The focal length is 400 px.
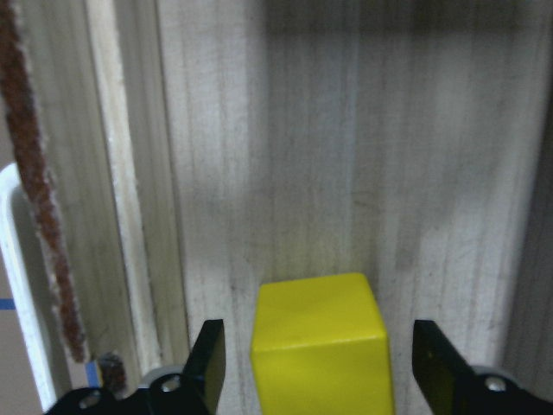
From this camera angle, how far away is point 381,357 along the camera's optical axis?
137mm

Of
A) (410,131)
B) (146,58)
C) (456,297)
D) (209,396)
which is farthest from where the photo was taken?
(456,297)

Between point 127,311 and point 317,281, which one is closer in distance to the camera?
point 127,311

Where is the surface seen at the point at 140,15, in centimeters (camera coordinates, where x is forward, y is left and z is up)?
(13.5, 4.8, 6.4)

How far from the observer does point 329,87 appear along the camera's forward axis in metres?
0.158

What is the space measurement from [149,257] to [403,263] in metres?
0.107

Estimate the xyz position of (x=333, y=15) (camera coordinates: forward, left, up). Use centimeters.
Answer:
(15.0, -1.8, 7.1)

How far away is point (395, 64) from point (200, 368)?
0.127 m

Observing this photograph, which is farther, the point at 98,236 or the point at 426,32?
the point at 426,32

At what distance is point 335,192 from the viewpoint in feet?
0.558

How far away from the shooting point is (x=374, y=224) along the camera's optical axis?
0.571 feet

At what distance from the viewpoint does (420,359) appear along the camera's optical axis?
0.145 m

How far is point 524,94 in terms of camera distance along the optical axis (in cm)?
15.8

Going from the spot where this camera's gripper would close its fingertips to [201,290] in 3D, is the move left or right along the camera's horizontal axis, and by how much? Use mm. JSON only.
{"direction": "left", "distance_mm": 49}

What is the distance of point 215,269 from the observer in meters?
0.181

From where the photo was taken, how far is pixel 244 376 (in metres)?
0.197

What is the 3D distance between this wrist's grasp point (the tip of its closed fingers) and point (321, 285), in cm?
1.3

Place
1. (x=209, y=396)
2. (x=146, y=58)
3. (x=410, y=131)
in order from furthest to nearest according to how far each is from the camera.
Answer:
(x=410, y=131) > (x=146, y=58) > (x=209, y=396)

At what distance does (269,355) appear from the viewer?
13.6 centimetres

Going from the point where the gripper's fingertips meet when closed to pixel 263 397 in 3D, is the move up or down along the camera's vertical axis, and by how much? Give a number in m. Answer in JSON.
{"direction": "down", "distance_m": 0.028}

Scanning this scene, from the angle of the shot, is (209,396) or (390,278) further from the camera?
(390,278)

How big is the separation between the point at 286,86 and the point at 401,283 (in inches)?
3.94

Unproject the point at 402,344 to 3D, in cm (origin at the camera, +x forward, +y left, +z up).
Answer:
(19.2, -5.6, -6.6)

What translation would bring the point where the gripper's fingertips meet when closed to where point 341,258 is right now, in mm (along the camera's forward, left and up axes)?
(20, -14, 16)

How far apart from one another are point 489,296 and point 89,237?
16.8 cm

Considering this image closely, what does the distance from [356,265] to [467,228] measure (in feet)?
0.165

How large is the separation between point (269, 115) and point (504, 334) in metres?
0.150
